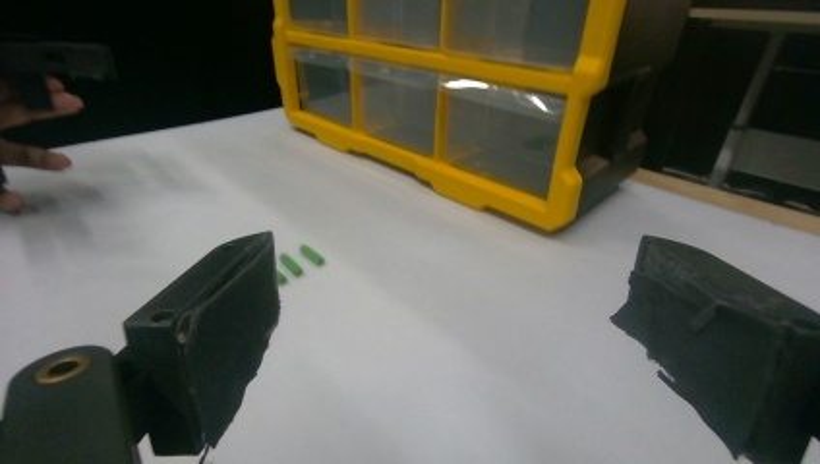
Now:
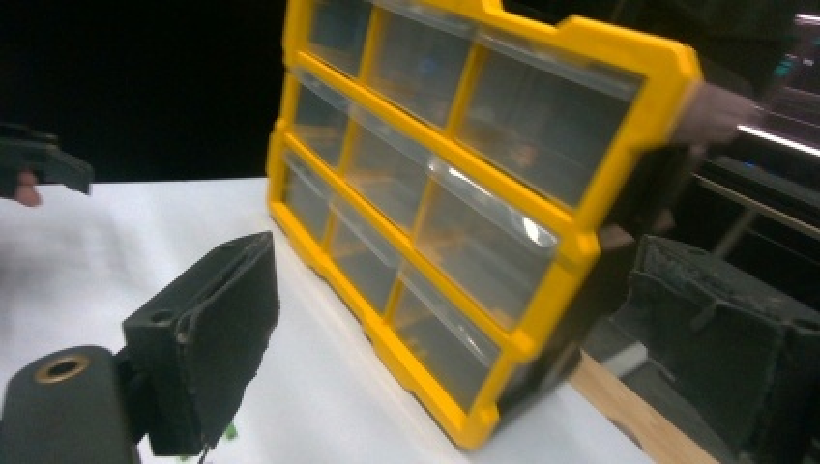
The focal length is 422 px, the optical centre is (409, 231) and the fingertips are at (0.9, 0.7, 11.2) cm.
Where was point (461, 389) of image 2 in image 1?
[533, 183]
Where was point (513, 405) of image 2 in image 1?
[592, 172]
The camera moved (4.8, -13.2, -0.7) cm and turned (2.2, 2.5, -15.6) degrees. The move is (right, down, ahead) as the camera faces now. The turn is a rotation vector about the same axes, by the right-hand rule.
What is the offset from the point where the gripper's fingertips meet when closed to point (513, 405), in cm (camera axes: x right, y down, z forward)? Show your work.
In image 1: (592, 172)
Lens distortion: small
With the camera's turn undone = (592, 172) rotated by (-2.2, -2.5, 15.6) degrees = (577, 237)
Shift in y = 237 - 405 = -168 px
Pixels from centre = 237 - 231 = 6 px
Depth = (focal length × move down - pixels from centre × move ahead) / shift = (422 × (-13.2) - 6 × (-0.7)) / (-168) = (-5570.4 - (-4.2)) / (-168) = -5566.2 / (-168) = 33.1 cm
Right of the camera ≈ 8.3 cm
Down from the camera ≈ 13.8 cm
From the fingertips = (right, down, depth) - fingertips = (8.3, 13.8, 33.1) - (0.9, 0.7, 11.2) = (7.4, 13.1, 21.9) cm
Between the fingers? no
